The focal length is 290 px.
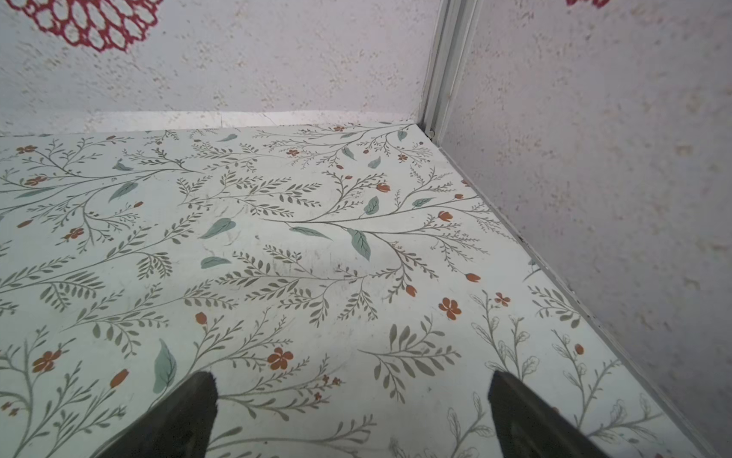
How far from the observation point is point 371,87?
471 mm

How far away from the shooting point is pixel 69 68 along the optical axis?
0.34 m

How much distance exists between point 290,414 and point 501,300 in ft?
0.58

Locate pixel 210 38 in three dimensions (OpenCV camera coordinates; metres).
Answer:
(-0.208, -0.238, 0.371)

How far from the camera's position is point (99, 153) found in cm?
32.5

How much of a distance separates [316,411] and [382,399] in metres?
0.04

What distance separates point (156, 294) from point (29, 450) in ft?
0.30

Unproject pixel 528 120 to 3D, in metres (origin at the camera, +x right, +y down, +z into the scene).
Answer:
(0.188, -0.118, 0.338)

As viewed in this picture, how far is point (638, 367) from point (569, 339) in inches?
3.79

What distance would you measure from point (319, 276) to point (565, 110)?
0.946ft

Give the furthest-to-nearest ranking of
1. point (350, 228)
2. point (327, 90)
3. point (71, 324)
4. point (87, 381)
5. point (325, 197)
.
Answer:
point (327, 90) → point (325, 197) → point (350, 228) → point (71, 324) → point (87, 381)

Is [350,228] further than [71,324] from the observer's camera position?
Yes

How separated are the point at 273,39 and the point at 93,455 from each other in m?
0.43

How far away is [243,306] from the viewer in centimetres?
20.8

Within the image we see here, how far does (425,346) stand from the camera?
202mm

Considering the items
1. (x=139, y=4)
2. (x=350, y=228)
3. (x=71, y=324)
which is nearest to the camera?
(x=71, y=324)

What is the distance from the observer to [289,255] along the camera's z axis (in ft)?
0.81

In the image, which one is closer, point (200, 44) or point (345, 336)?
point (345, 336)

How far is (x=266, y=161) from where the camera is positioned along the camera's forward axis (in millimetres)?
348

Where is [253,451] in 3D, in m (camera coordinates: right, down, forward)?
(-0.059, 0.109, 0.150)

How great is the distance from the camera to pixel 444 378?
18.9cm

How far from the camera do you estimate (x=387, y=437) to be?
162 millimetres
